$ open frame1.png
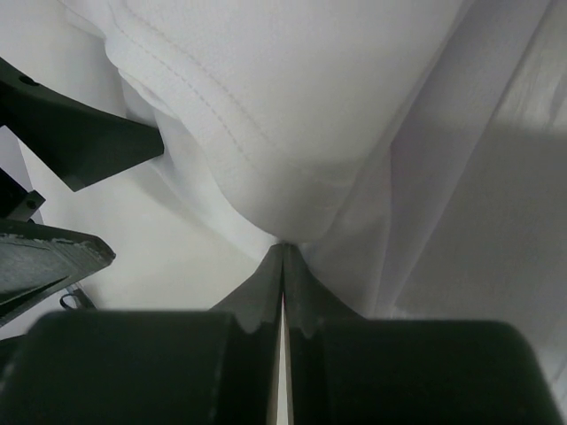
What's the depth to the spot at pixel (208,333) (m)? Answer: 0.033 m
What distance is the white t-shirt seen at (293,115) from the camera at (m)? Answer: 0.132 m
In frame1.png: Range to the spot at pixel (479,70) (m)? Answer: 0.108 m
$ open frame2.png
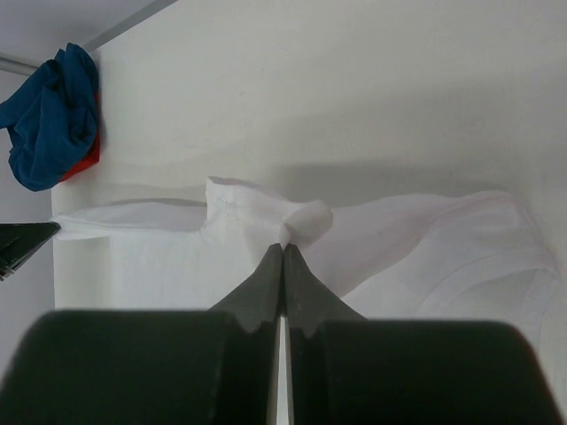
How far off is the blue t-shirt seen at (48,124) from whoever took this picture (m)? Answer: 0.524 m
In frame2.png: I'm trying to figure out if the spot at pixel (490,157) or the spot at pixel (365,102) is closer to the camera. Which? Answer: the spot at pixel (490,157)
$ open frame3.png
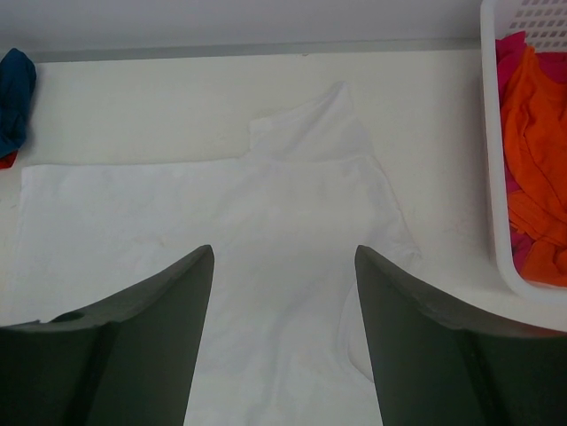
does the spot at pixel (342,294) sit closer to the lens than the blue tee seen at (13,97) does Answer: yep
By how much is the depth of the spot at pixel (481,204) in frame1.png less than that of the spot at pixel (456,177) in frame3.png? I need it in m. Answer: 0.326 m
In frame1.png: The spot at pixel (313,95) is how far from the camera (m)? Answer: 0.128 m
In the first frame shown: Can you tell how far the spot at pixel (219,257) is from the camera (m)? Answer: 0.217 m
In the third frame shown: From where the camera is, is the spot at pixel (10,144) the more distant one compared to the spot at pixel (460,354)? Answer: yep
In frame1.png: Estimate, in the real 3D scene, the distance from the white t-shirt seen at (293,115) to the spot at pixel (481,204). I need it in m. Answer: 0.074 m
